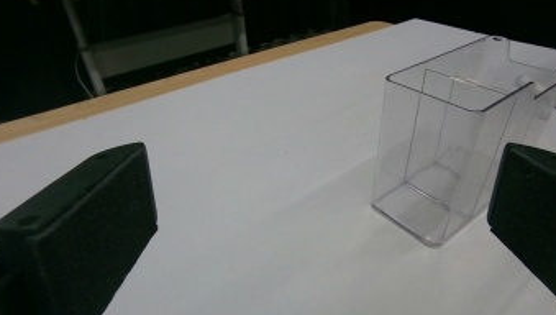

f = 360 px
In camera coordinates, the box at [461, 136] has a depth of 18.4 centimetres.
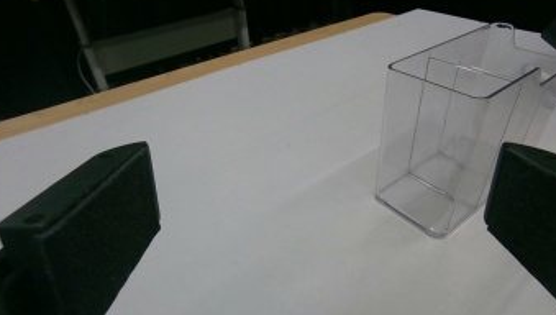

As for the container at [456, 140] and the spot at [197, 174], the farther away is the spot at [197, 174].
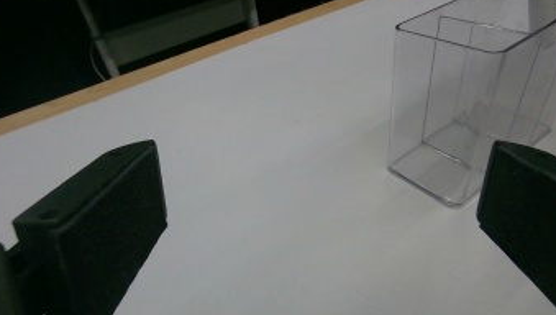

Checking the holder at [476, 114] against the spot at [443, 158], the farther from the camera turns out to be the spot at [443, 158].
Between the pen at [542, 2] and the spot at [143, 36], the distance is 178.7 centimetres.
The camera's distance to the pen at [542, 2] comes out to 17.8 centimetres.
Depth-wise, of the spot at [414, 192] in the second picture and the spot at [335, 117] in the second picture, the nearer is the spot at [414, 192] in the second picture.
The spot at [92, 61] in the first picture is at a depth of 163.2 centimetres.
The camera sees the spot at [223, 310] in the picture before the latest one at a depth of 20.0 centimetres.
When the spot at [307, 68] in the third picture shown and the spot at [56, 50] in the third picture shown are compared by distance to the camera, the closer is the spot at [307, 68] in the third picture shown.
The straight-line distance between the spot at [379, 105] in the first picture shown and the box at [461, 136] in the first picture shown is 22.7 centimetres.
